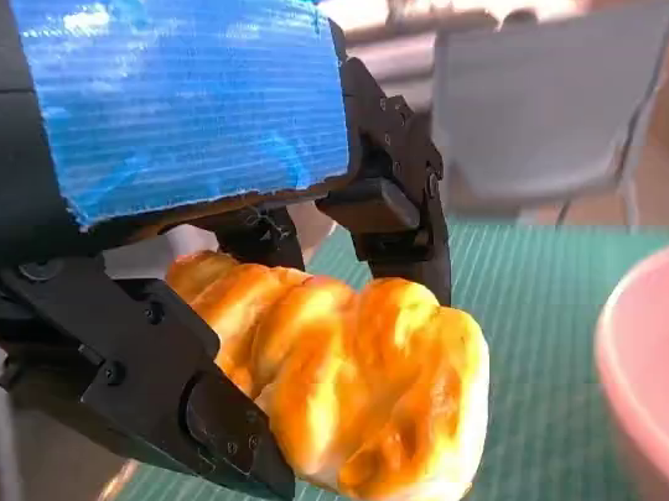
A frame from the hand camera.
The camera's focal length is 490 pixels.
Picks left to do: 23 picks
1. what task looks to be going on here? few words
Gripping a twisted bread
2. Give me the direct distance from the golden twisted bread seen at [346, 390] to the surface at [625, 328]. Use metres. No need to be exact.
About 0.17 m
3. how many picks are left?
There are 23 picks left.
4. closest to cam between the surface at [319, 429] and the surface at [625, 328]?
The surface at [319, 429]
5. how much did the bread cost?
Can't tell the bread's price from the photo.
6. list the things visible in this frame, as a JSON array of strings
["black gripper with blue panel", "golden twisted bread", "green ribbed surface", "pink rounded object", "grey chair"]
7. Is the distance from the camera to the golden twisted bread seen at [346, 390] smaller than the distance from the camera to the surface at [320, 266]? Reply YES or NO.
YES
